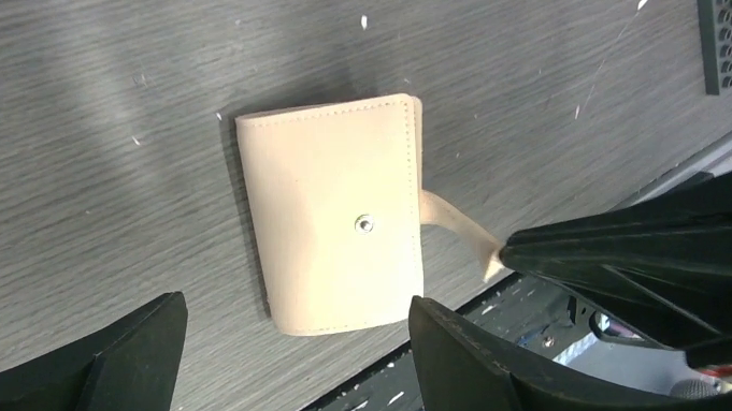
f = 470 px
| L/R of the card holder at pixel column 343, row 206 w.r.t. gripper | right |
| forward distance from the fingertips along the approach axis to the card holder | 2 in |
